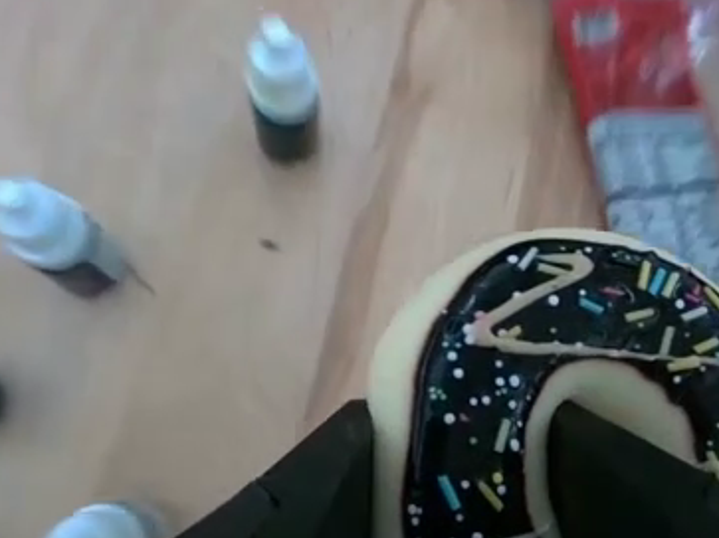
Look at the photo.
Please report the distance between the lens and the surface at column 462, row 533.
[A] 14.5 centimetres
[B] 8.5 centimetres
B
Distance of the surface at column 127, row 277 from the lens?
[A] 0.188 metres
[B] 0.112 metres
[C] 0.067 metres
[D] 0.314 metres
A
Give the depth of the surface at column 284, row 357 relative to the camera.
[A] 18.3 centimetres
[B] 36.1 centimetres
A
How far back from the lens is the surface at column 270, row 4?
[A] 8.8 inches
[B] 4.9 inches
A
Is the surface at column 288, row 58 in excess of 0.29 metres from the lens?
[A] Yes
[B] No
B
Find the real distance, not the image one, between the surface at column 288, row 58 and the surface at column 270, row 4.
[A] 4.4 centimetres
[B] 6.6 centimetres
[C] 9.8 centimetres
B
